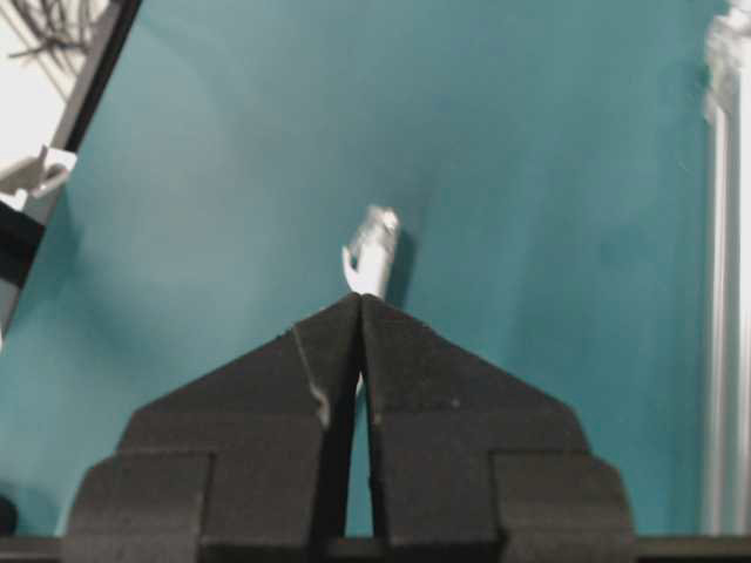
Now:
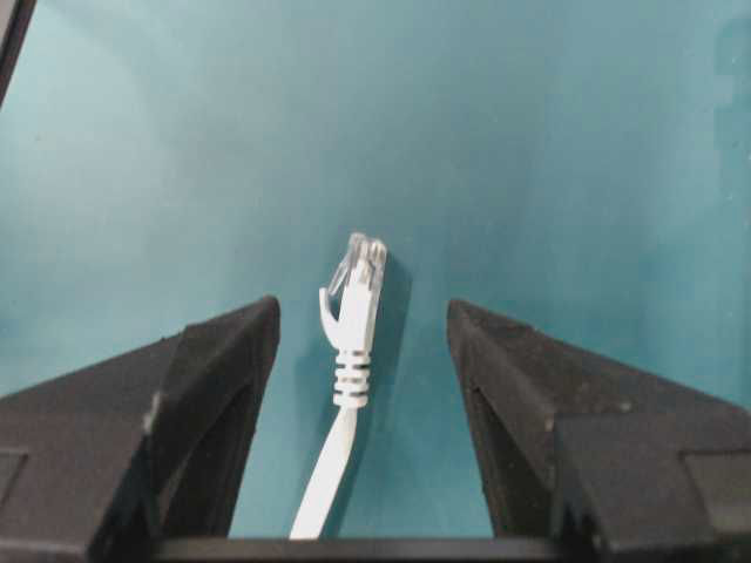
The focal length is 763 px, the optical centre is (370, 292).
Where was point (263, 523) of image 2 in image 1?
hidden
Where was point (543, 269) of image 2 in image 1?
[518, 238]
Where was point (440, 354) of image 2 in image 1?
[436, 301]
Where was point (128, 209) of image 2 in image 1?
[194, 184]
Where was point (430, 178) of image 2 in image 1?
[432, 168]
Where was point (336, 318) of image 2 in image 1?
[356, 271]
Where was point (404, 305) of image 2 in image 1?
[408, 263]
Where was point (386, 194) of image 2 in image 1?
[398, 178]
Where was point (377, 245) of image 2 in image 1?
[389, 214]
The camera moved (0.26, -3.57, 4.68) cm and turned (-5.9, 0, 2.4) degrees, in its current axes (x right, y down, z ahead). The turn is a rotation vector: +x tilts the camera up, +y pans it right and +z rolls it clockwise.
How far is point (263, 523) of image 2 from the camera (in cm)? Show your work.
Match in image 1: hidden, so can't triangulate
Depth ≈ 17.7 cm
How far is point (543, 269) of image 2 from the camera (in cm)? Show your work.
Match in image 1: (518, 238)
Lens distortion: small
With the camera's turn undone = (518, 238) rotated by (5.9, 0, -2.4) degrees = (516, 152)
Shift in y = 152 − 269 = -117 px
Pixels from centre = 152 − 292 = -140 px
Depth = (focal length × move down − pixels from centre × move ahead) / shift = (763 × (-3.57) − (-140) × 4.68) / (-117) = (-2723.91 − (-655.2)) / (-117) = -2068.71 / (-117) = 17.7 cm
